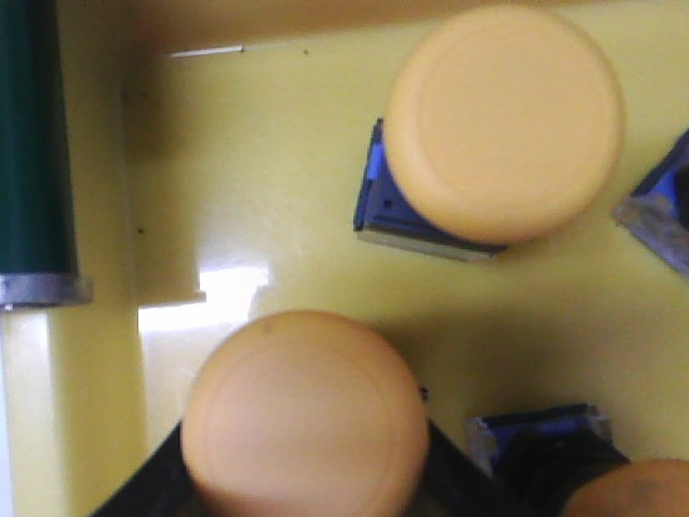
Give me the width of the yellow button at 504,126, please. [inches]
~1.5 inches
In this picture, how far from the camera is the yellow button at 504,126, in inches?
~4.0 inches
